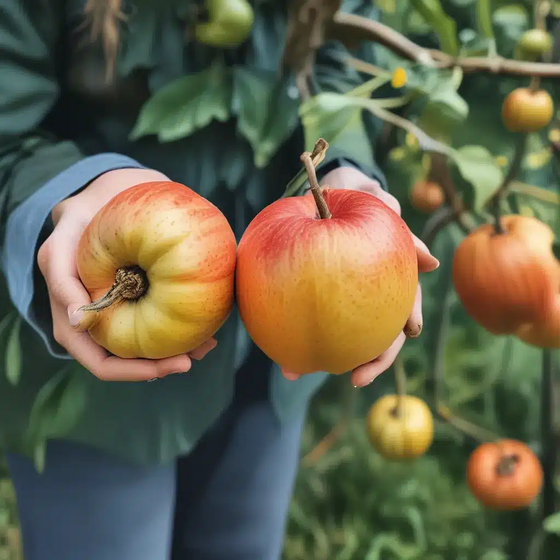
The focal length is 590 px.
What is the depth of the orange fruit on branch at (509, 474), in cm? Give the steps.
Endpoints: (466, 474), (543, 474)
Real size ~ 11.2 cm
Size in the image = 543 - 466 = 77 px
Depth = focal length * real size / size in the image = 590 * 11.2 / 77 = 85.8 cm
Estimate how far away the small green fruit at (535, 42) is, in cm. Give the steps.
Endpoints: (518, 43), (553, 43)
Real size ~ 3.5 cm
Size in the image = 553 - 518 = 35 px
Depth = focal length * real size / size in the image = 590 * 3.5 / 35 = 59.0 cm
